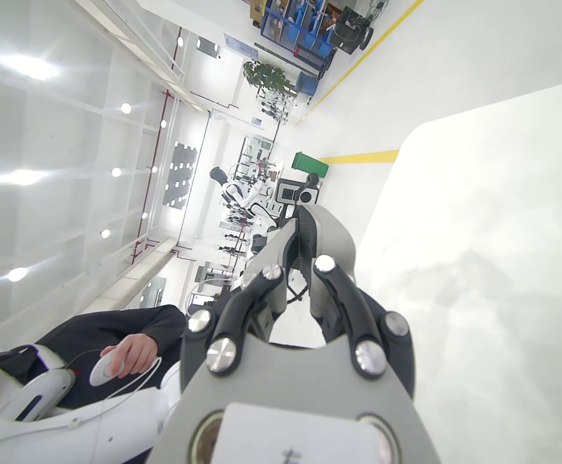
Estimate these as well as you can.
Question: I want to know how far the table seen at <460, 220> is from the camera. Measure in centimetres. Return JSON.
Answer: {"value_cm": 30.4}

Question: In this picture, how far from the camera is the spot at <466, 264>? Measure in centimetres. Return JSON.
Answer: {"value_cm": 27.8}

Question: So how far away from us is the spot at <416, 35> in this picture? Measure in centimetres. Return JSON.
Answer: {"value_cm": 174.0}

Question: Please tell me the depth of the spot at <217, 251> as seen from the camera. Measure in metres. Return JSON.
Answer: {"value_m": 7.376}

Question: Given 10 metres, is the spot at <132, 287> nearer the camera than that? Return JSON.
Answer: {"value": true}

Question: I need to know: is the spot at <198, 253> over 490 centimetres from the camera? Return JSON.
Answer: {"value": true}

